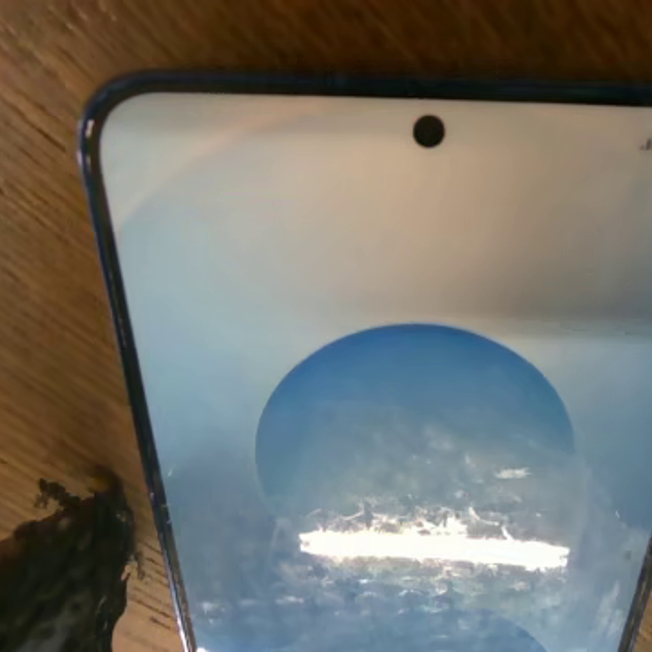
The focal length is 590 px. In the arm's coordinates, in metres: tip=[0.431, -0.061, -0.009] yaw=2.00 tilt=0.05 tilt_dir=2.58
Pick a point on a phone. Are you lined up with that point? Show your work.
Phone: at (426, 261)
Going straight down, the gripper lands at: (408, 535)
Gap right in the picture ~ 0.002 m
Gap up in the picture ~ 0.047 m
Picture right, in the arm's axes = (cos(yaw), sin(yaw)) = (cos(2.00), sin(2.00)) = (-0.416, 0.909)
Picture up, in the arm's axes = (-sin(yaw), cos(yaw)) = (-0.909, -0.416)
Move = gap right * picture right + gap up * picture up = 0.002 * (-0.416, 0.909) + 0.047 * (-0.909, -0.416) = (-0.044, -0.018) m
Goal = tip + move = (0.431, -0.061) + (-0.044, -0.018) = (0.387, -0.079) m
Distance to move = sqrt((-0.044)**2 + (-0.018)**2) = 0.048 m
Lined up (within 0.02 m)? 0.048 >= 0.02, so no
